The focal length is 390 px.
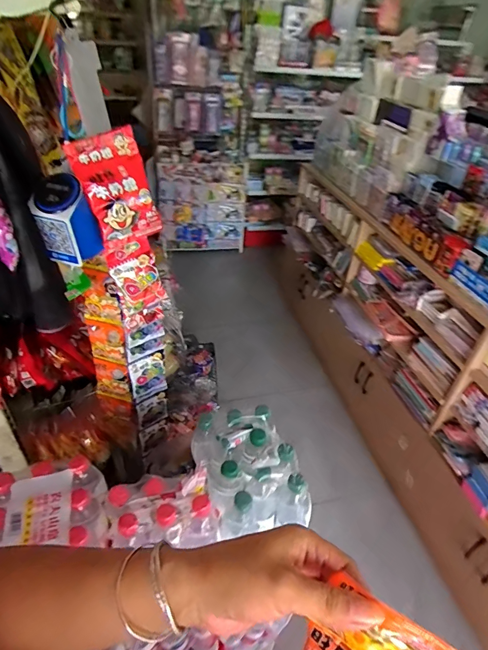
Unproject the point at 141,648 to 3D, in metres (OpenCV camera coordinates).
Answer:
(-0.193, 0.611, 0.734)

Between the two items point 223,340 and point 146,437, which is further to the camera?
point 223,340

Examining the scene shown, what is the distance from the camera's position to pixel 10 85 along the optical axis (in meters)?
0.63

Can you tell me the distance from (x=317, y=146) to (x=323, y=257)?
22.83 inches

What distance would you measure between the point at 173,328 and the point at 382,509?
3.560ft

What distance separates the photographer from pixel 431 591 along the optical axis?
1.28 meters

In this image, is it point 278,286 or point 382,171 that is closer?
point 382,171

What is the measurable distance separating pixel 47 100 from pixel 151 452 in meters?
0.88

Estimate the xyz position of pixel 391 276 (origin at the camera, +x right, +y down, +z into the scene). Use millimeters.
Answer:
(585, -193, 1546)

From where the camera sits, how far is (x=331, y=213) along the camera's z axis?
6.335 ft

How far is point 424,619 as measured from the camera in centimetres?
125.8

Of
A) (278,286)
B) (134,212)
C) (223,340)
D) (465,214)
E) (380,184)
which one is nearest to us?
(134,212)

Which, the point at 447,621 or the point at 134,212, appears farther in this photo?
the point at 447,621

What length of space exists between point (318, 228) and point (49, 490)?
71.91 inches

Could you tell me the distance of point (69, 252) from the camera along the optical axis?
23.68 inches

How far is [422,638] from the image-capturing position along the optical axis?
23.9 cm

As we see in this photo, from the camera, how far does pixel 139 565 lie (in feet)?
0.94

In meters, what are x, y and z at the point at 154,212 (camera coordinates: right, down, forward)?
(-0.151, -0.188, 0.651)

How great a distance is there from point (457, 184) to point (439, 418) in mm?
796

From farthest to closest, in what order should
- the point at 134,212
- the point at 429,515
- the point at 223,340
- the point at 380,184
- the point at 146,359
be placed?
the point at 223,340, the point at 380,184, the point at 429,515, the point at 146,359, the point at 134,212

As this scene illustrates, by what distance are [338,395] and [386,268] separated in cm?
72.1

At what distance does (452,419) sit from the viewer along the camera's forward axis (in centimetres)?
127.5

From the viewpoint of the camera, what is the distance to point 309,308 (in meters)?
2.18
